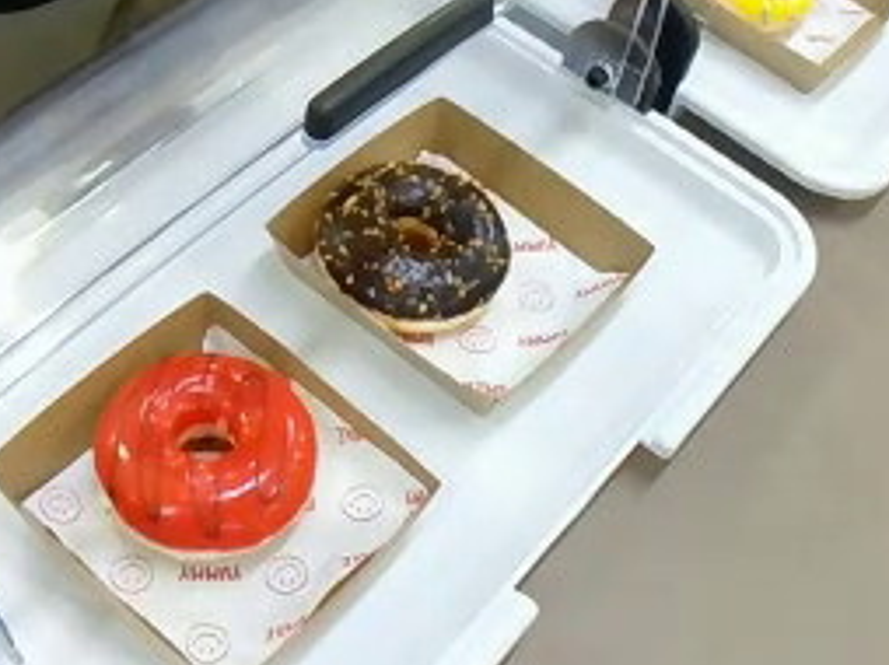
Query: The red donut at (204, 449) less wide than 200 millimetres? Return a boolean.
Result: True
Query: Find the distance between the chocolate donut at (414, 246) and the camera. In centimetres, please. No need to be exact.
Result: Approx. 59 centimetres
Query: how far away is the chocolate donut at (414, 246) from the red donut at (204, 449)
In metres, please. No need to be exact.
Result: Approx. 0.15 metres
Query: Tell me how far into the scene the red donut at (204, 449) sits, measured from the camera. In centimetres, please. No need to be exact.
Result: Approx. 51 centimetres
